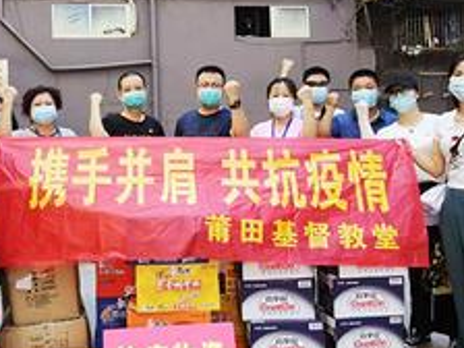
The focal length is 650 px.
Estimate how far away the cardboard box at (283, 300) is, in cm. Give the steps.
Opposite edges: (240, 302), (316, 299)
True size ≈ 39.4 cm
Size in the image = √((316 - 240)² + (302 - 299)²) = 76 px
Depth = focal length × true size / size in the image = 650 × 39.4 / 76 = 337.0 cm
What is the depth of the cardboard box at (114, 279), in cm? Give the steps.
Opposite edges: (95, 282), (134, 281)
True size ≈ 21.0 cm
Size in the image = √((134 - 95)² + (282 - 281)²) = 39 px
Depth = focal length × true size / size in the image = 650 × 21.0 / 39 = 350.0 cm
